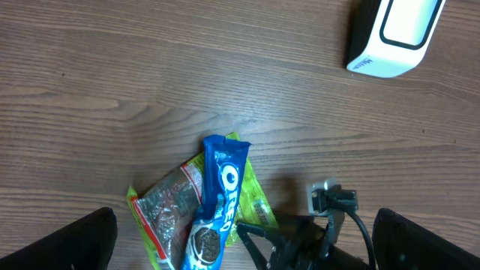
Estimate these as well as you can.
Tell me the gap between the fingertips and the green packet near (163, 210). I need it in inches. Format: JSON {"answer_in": 9.2}
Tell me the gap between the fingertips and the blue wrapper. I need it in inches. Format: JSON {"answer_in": 7.6}
